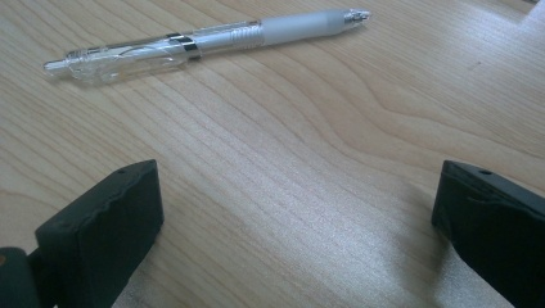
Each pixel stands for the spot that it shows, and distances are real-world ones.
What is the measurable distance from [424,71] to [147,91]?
0.125m

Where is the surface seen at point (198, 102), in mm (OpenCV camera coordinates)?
(-31, -22, 120)

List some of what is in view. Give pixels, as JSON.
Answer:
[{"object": "clear silver pen", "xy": [207, 42]}]

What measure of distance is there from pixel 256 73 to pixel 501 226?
102 millimetres

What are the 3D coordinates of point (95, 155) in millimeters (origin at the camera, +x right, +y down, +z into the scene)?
(-69, 1, 109)

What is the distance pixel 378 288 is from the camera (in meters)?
0.089

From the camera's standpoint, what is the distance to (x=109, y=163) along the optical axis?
0.107 metres

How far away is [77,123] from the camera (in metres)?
0.115

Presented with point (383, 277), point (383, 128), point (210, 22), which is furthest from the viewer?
point (210, 22)

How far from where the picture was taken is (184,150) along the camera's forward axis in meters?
0.110

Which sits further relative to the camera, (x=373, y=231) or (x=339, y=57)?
(x=339, y=57)

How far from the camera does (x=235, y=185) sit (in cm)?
10.4

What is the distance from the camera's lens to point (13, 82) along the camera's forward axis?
12.5cm

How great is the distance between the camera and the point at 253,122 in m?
0.115

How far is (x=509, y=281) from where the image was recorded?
0.210 ft

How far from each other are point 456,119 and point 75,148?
156 millimetres

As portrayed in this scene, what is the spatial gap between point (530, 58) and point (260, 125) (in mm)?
131

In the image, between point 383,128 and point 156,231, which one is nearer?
point 156,231
